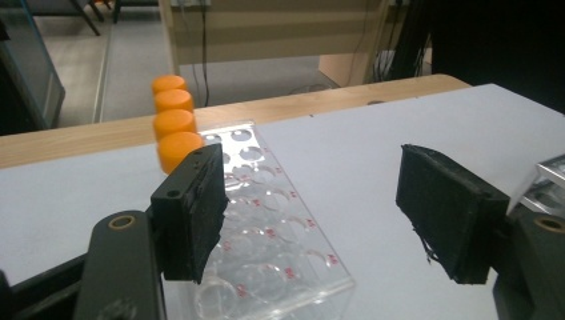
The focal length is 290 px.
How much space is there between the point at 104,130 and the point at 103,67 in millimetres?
2237

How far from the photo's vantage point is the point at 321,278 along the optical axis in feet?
0.461

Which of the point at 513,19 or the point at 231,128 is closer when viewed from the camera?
the point at 231,128

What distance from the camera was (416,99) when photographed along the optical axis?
47.1 cm

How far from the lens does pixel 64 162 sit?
294 mm

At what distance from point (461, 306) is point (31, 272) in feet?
1.003

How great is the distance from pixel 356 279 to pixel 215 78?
6.874ft

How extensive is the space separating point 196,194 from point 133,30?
11.677 feet

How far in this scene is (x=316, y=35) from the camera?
1.566 metres

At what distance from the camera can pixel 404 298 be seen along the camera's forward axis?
8.14 inches

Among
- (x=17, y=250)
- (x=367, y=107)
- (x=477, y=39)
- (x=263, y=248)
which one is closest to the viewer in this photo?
(x=263, y=248)

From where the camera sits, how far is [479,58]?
1.165m

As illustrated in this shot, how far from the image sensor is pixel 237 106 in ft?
1.483

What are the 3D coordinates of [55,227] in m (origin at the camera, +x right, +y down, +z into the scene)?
(-0.184, 0.055, 0.232)

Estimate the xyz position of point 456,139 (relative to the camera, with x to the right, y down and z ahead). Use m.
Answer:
(0.231, -0.027, 0.381)

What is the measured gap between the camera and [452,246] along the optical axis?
77 mm

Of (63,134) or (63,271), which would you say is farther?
(63,134)
